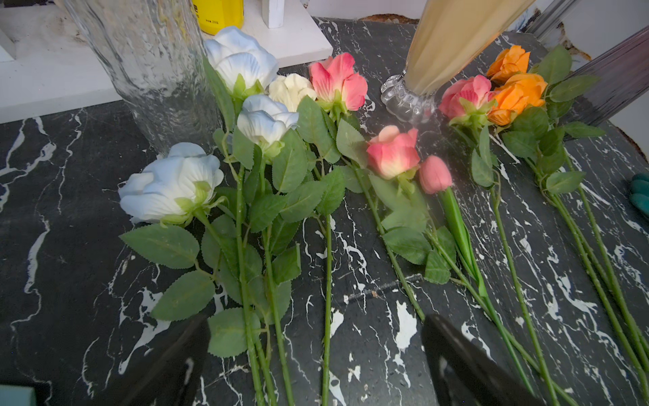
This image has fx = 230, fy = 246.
Let me know the depth of the white roses seen at column 171, row 190.

194mm

Checking alignment with the white roses seen at column 171, row 190: does the arm go left or right?

left

Gripper-frame vertical error to the white roses seen at column 171, row 190?

6mm up

